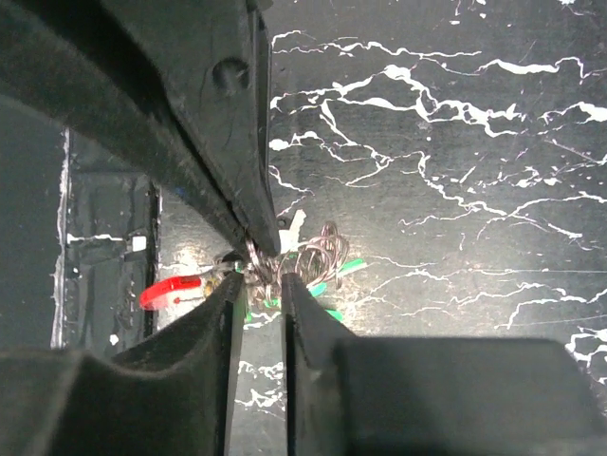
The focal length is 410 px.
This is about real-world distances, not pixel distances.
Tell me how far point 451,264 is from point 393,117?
0.402ft

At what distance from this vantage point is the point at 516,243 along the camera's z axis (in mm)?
324

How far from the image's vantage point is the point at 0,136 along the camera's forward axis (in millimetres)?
305

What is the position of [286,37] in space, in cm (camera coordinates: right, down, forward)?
(-1.4, -15.0, 32.6)

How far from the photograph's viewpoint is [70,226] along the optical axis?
11.97 inches

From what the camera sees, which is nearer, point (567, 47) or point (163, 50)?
point (163, 50)

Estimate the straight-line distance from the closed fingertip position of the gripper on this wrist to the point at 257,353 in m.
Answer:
0.175

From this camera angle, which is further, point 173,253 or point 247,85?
point 173,253

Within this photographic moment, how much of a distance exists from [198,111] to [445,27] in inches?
12.18

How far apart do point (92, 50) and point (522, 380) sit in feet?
0.259

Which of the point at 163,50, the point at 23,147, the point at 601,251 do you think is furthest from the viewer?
the point at 601,251

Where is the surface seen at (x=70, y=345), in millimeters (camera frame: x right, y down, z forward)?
(-175, 88, 298)

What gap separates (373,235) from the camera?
0.318 m

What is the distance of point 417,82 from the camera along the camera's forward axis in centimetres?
32.9

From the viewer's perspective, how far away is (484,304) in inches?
12.56

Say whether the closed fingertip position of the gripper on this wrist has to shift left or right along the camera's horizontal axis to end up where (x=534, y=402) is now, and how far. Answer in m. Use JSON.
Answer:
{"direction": "right", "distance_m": 0.033}

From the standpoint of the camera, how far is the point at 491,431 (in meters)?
0.030

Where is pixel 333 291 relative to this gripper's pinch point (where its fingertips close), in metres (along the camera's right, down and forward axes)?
(0.038, 0.029, 0.164)

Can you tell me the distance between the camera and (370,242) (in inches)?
12.48

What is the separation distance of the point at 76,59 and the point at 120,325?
0.903 ft

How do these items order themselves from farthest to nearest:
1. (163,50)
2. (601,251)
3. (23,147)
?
(601,251) > (23,147) > (163,50)

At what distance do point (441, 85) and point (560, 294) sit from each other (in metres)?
0.185

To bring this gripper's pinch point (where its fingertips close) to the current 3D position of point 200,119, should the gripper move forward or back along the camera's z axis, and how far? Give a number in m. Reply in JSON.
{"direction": "back", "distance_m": 0.055}

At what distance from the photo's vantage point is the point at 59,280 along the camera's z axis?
299mm

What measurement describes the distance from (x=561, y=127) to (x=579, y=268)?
0.364 ft

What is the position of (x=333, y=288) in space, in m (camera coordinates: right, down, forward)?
(0.022, 0.046, 0.313)

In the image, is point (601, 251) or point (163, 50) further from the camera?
point (601, 251)
